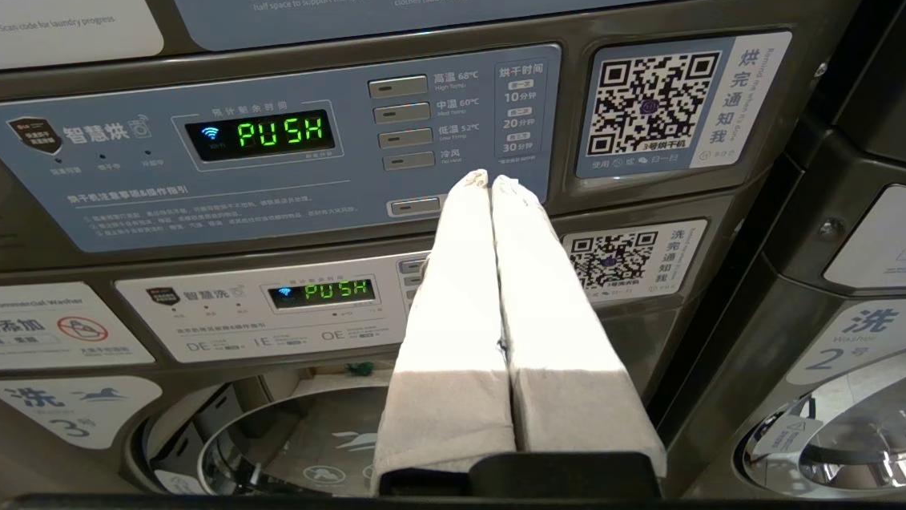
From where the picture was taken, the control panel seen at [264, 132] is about 26 cm away.
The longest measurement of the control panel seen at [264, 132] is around 28 cm.
